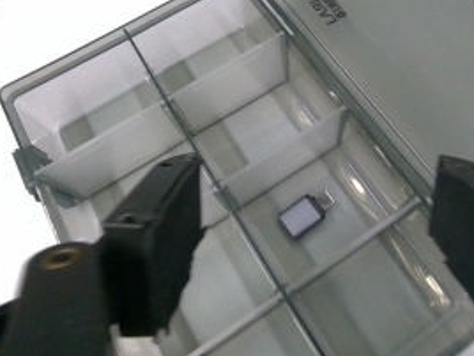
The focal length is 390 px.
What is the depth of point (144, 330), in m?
0.068
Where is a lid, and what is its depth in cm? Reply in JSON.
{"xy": [473, 82], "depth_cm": 20.7}
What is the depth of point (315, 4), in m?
0.215
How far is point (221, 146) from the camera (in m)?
0.205
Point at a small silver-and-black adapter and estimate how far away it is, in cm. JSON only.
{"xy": [303, 215], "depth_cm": 18.2}
